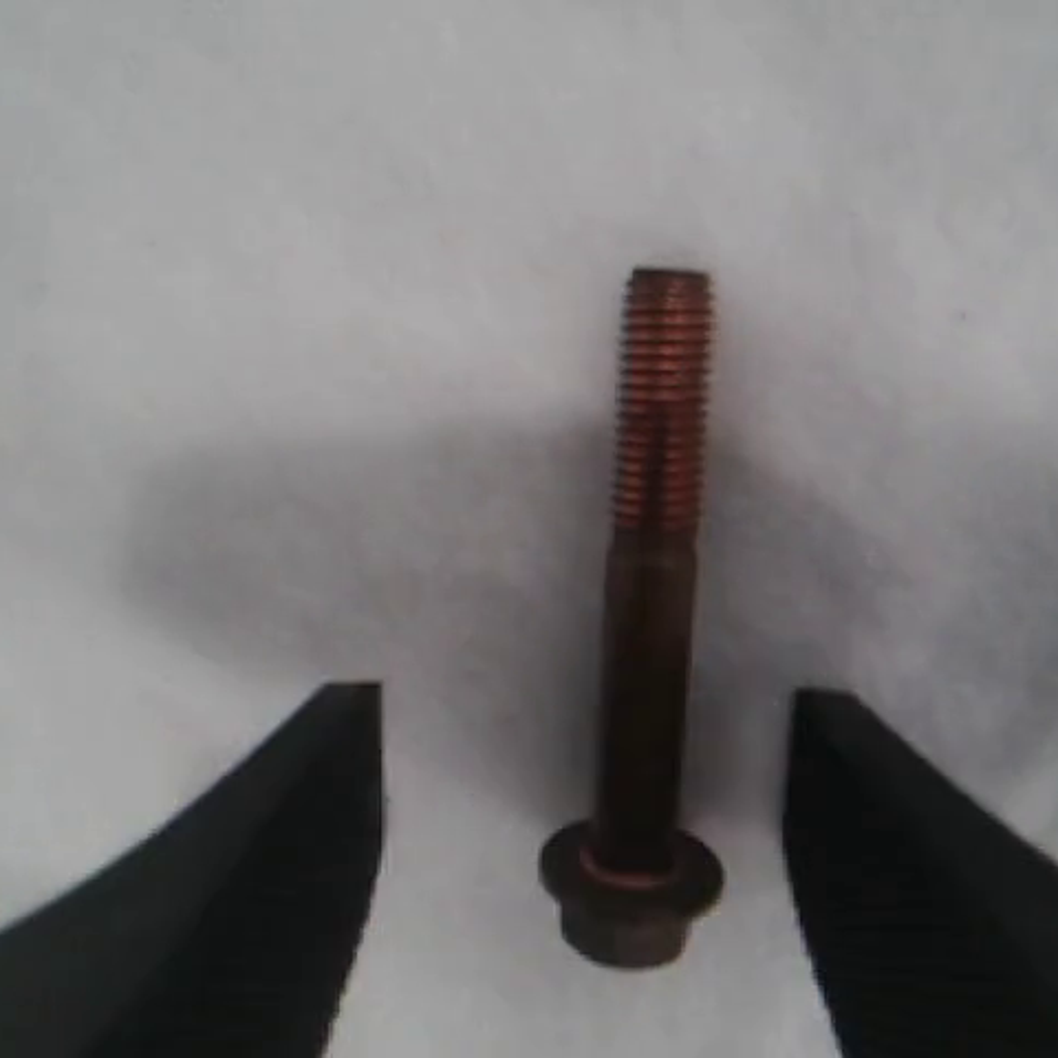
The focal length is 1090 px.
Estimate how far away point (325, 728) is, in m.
0.104
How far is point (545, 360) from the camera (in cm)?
11.6
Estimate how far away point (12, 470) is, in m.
0.136
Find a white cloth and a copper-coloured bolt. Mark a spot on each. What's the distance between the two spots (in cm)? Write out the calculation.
White cloth: pixel (206, 265), depth ≈ 12.3 cm
Copper-coloured bolt: pixel (651, 596), depth ≈ 10.9 cm
Difference across the image ≈ 6.1 cm
Depth difference = 12.3 − 10.9 = 1.4 cm
Total distance = √(difference across the image² + depth difference²) = √(6.1² + 1.4²) = 6.3 cm
